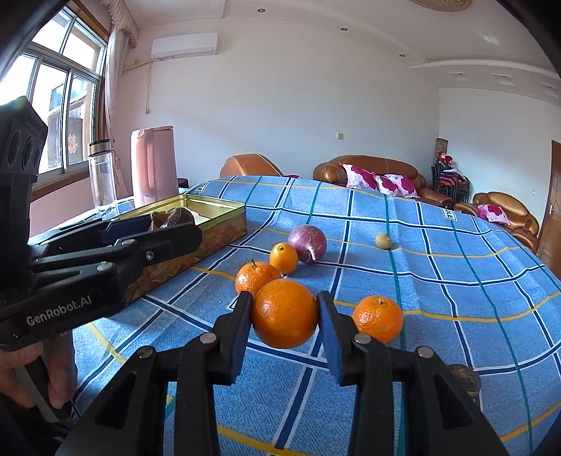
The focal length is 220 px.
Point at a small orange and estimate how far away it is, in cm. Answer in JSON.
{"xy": [283, 257], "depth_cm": 25.1}
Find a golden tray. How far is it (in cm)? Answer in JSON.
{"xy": [221, 220], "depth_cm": 31.1}
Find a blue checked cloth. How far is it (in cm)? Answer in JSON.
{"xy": [452, 314], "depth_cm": 18.2}
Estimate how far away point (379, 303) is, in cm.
16.2
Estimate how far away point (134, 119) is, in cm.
178.4
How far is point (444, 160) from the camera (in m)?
2.907
